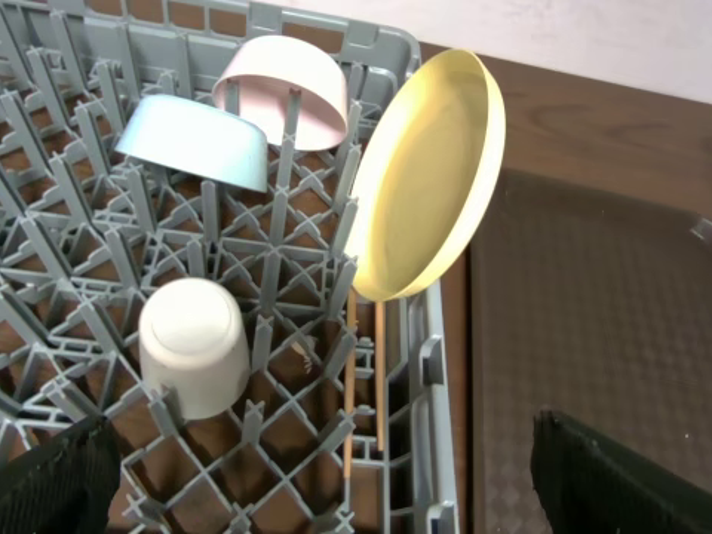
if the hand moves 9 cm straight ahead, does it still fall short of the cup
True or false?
True.
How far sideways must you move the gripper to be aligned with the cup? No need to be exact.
7 cm left.
